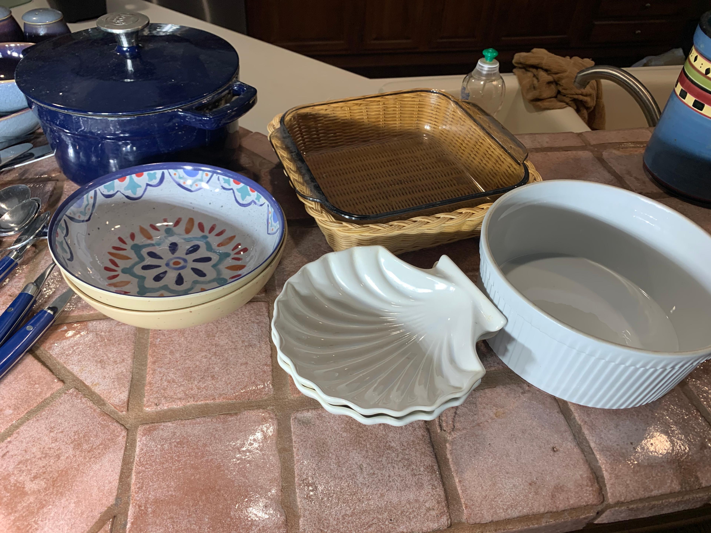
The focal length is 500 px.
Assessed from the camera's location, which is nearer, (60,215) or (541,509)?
(541,509)

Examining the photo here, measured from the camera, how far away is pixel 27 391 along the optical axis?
0.47 metres

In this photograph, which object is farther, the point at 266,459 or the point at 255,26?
the point at 255,26

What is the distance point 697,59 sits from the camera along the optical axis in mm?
633

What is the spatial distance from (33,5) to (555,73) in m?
1.40

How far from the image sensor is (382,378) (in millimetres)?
433

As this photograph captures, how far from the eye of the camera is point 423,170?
751 mm

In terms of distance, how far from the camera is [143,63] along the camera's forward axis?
602mm

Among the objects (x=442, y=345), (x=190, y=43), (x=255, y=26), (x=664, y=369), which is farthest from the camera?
(x=255, y=26)

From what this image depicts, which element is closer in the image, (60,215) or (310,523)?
(310,523)

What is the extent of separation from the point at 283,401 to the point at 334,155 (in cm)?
43

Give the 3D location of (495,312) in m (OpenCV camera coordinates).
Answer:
(0.12, 0.04, 0.44)

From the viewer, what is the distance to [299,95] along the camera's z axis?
1.09 metres

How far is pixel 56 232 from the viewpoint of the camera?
0.53 metres

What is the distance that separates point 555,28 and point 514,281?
223 centimetres

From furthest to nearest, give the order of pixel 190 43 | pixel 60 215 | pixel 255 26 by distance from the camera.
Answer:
1. pixel 255 26
2. pixel 190 43
3. pixel 60 215

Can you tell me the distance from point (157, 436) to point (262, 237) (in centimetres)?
24

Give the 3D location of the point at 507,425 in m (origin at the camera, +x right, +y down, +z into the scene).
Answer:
(0.14, 0.15, 0.46)

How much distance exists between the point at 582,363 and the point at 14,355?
0.52 meters

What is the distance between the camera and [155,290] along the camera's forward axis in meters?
0.54

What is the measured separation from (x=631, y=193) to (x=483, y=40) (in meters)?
2.03

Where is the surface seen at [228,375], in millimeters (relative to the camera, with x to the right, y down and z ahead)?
(-125, 107, 492)

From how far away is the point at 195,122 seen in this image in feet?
1.89
